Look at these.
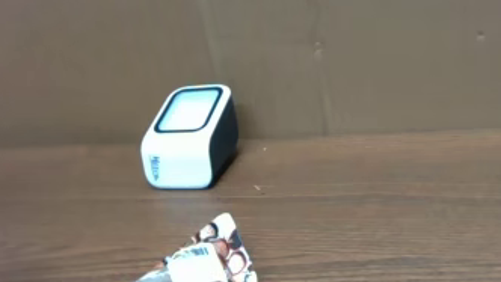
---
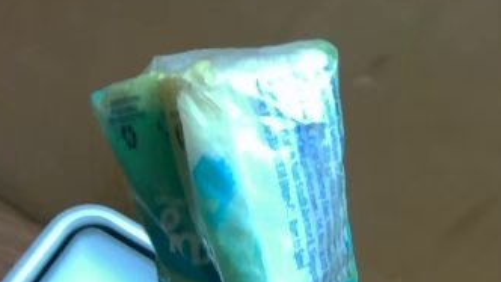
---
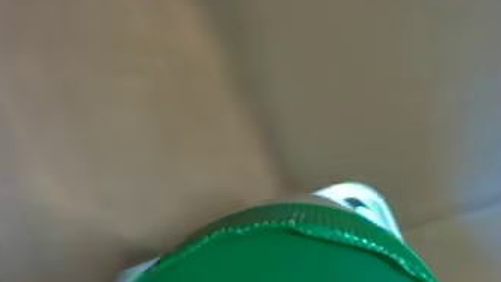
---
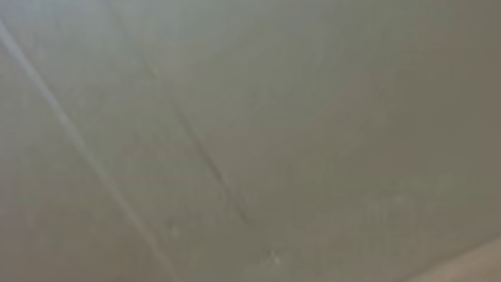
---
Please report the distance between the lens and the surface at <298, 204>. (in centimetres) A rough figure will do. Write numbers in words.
Sixty-six centimetres

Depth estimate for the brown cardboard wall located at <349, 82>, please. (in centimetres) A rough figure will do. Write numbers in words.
Sixty-one centimetres

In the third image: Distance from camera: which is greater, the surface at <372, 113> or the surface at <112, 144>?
The surface at <372, 113>

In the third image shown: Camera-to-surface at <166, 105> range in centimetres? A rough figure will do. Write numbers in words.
Thirty centimetres

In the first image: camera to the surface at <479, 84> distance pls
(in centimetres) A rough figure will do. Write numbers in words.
Fifty-five centimetres

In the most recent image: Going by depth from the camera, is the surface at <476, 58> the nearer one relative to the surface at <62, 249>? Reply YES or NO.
YES

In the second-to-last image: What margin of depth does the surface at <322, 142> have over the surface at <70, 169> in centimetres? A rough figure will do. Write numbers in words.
Ten centimetres

